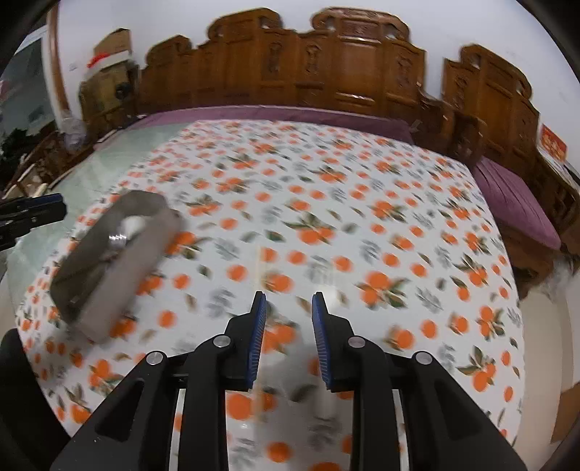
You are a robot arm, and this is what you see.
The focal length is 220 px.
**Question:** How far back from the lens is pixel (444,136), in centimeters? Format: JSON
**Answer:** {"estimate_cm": 46.3}

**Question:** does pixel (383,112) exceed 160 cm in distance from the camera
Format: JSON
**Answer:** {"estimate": false}

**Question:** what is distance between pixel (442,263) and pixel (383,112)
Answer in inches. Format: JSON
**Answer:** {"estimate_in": 39.8}

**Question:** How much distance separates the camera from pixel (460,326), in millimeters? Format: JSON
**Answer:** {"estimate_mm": 186}

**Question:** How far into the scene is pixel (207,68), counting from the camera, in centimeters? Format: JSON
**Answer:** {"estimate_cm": 106.1}

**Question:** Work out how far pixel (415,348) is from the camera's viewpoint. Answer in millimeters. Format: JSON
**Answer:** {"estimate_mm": 179}

